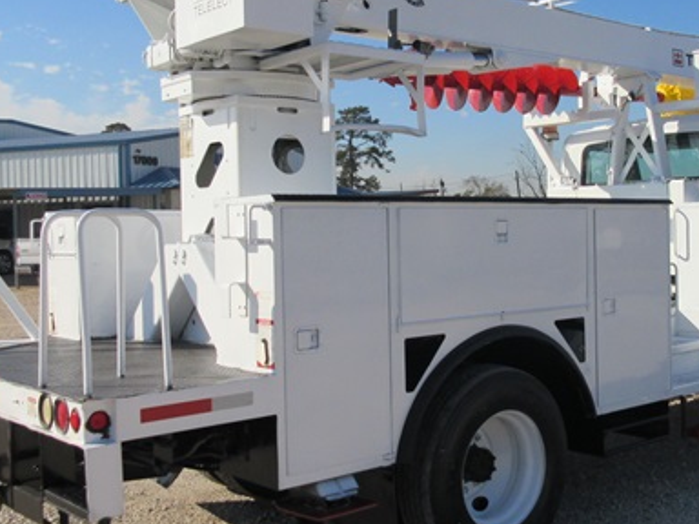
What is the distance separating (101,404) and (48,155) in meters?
33.7

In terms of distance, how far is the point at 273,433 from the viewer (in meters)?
3.88

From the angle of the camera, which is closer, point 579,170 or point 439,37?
point 439,37

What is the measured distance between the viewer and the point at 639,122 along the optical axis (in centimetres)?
788

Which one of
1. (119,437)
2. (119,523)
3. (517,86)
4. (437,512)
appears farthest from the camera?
(517,86)

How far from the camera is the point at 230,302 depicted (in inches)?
160

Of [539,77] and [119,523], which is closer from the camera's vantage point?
[119,523]

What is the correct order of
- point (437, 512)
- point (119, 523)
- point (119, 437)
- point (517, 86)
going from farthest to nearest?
1. point (517, 86)
2. point (119, 523)
3. point (437, 512)
4. point (119, 437)

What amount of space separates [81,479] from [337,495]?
40.3 inches

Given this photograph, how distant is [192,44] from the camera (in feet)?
16.6

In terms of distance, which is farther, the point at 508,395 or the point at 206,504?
the point at 206,504

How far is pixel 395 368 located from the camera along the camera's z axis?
421cm

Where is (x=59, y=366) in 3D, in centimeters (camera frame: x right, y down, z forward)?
(-130, 47, 448)

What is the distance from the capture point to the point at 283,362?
152 inches

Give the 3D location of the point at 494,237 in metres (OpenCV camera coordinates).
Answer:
(0.71, -0.12, 4.59)

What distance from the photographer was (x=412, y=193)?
4.56 m

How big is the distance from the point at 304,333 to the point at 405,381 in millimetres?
590

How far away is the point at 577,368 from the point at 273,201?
207 cm

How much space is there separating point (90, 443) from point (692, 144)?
5778 millimetres

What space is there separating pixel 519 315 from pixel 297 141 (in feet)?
5.61

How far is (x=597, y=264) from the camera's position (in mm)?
5106

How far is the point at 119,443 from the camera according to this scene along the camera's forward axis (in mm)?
3563

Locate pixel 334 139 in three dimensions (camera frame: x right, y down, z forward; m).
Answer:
(-0.09, -0.71, 5.53)
